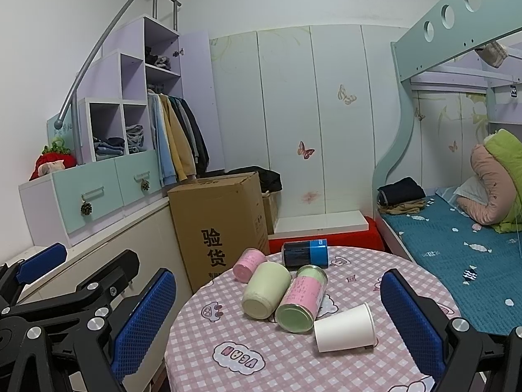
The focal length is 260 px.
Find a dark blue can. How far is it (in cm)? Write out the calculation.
Position in the image: (308, 252)
Edge pixels: (282, 256), (327, 253)
Size in pixels = √((327 - 282)² + (256 - 253)²) = 45 px
True size ≈ 11.0 cm
Distance = focal length · true size / size in pixels = 260 · 11.0 / 45 = 63.6 cm
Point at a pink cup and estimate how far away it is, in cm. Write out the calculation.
Position in the image: (252, 257)
Edge pixels: (235, 279), (259, 251)
Size in pixels = √((259 - 235)² + (279 - 251)²) = 37 px
True size ≈ 9.1 cm
Distance = focal length · true size / size in pixels = 260 · 9.1 / 37 = 63.9 cm
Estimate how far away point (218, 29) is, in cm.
166.2
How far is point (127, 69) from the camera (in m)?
1.236
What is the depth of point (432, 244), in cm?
112.6
